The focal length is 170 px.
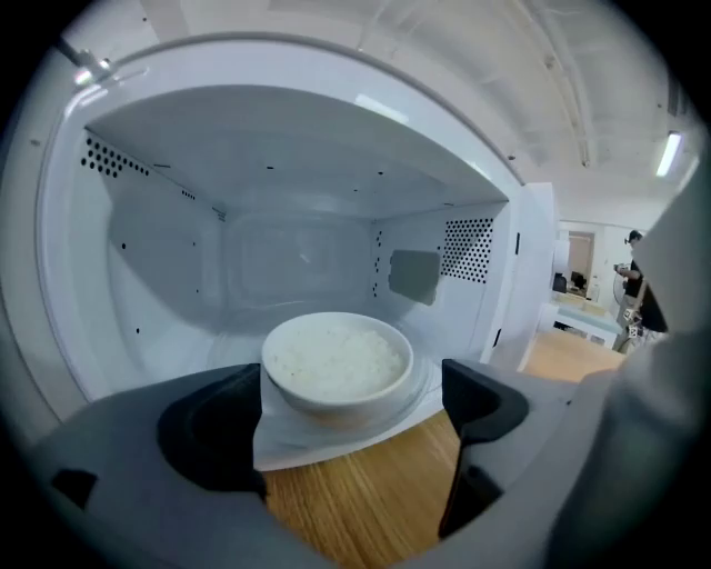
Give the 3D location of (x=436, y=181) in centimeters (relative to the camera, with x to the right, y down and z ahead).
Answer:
(6.3, -8.1, 11.3)

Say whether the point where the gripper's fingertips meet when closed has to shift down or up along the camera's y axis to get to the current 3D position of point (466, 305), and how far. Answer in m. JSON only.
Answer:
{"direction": "up", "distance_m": 0.031}

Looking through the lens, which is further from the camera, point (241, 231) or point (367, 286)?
point (367, 286)

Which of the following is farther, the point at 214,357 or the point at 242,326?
the point at 242,326

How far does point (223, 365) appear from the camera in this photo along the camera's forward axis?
0.131 meters

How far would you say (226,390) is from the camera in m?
0.070

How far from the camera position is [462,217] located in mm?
158

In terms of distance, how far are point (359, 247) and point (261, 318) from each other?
0.227m

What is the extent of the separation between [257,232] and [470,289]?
1.063 feet

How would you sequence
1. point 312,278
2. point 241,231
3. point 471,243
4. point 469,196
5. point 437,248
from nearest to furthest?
point 469,196 → point 471,243 → point 437,248 → point 241,231 → point 312,278

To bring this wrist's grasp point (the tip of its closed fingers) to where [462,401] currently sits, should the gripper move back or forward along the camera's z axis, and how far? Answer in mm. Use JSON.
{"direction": "back", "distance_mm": 36}

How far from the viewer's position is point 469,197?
5.01 inches

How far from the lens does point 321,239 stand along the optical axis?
0.308 m

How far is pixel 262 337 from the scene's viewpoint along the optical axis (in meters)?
0.199

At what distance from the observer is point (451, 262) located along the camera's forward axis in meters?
0.179

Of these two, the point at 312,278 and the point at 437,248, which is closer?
the point at 437,248

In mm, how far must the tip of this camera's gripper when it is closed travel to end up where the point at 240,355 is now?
142

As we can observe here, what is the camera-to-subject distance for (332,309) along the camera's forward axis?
1.045ft

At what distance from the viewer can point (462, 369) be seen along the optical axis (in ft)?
0.269

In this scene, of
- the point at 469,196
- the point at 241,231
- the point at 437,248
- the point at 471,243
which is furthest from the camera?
the point at 241,231

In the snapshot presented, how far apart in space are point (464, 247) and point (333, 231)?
230 millimetres

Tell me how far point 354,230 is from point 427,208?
16.6 centimetres

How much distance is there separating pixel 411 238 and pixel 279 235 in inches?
8.76

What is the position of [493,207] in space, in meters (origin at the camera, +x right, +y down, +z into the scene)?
(0.129, -0.073, 0.123)

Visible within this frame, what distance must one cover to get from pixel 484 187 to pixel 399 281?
0.617 feet

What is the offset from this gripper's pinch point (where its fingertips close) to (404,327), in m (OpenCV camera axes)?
(0.068, 0.013, 0.142)

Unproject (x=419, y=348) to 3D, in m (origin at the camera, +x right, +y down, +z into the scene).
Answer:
(0.080, 0.081, 0.199)
